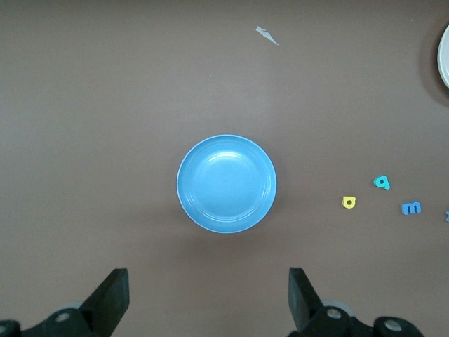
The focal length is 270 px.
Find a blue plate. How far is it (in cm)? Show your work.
Location: (226, 175)
Endpoints: (177, 183), (276, 183)
Span in pixels = 276 - 177 = 99 px
True span ≈ 19.6 cm
Depth = focal length × true span / span in pixels = 270 × 19.6 / 99 = 53.5 cm
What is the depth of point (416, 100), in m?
0.555
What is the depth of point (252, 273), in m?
0.580
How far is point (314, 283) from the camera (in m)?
0.585
